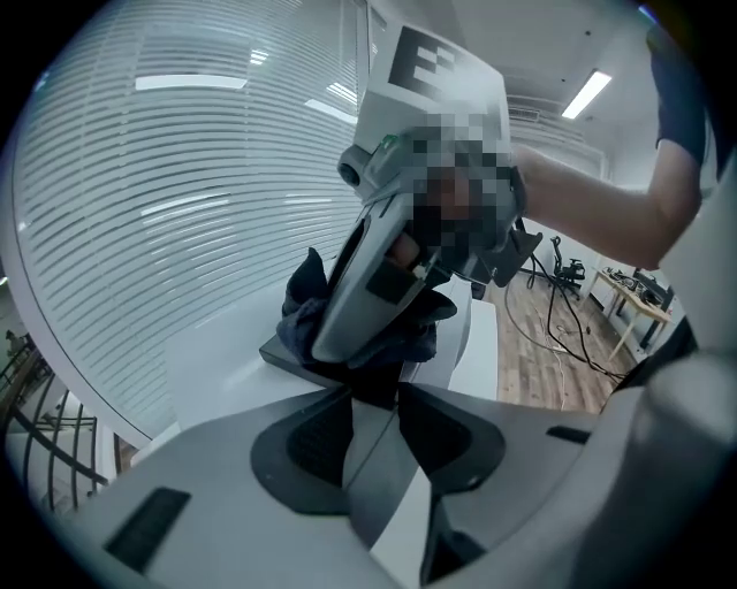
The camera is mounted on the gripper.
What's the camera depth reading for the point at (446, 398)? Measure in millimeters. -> 63 mm
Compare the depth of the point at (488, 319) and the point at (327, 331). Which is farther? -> The point at (488, 319)
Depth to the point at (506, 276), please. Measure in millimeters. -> 118 mm
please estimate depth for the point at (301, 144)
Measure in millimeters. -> 373 mm
